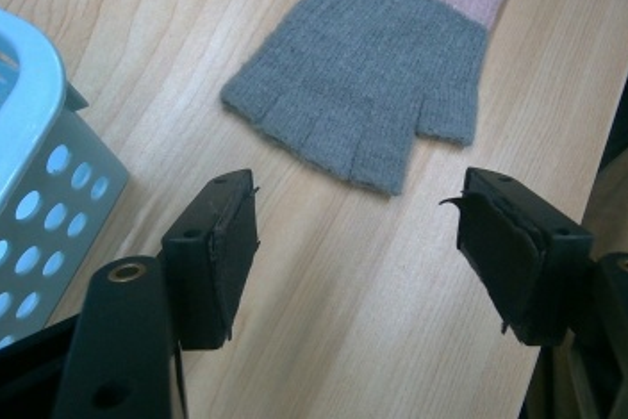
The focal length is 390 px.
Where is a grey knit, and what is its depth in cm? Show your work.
Pixel: (357, 77)
Edges: (279, 27), (471, 137)
Size in pixels = sqrt((471 - 279)**2 + (137 - 27)**2) = 221 px
Actual size ~ 10.8 cm
Distance = focal length * actual size / size in pixels = 390 * 10.8 / 221 = 19.1 cm
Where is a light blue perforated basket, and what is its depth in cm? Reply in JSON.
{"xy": [40, 177], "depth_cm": 10.7}
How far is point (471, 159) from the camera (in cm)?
19.3
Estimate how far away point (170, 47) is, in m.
0.182
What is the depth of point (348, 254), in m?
0.173
